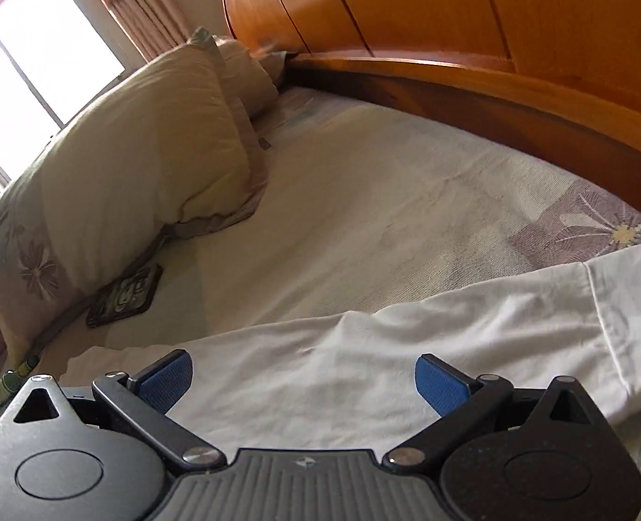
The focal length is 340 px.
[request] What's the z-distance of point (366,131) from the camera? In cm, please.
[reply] 40.5 cm
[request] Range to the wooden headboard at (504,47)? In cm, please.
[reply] 20.7 cm
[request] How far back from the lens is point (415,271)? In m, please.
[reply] 0.222 m
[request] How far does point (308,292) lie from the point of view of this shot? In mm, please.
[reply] 260 mm
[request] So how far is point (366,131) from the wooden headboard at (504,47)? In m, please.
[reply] 0.217 m
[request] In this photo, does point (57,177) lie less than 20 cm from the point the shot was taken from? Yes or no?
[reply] no
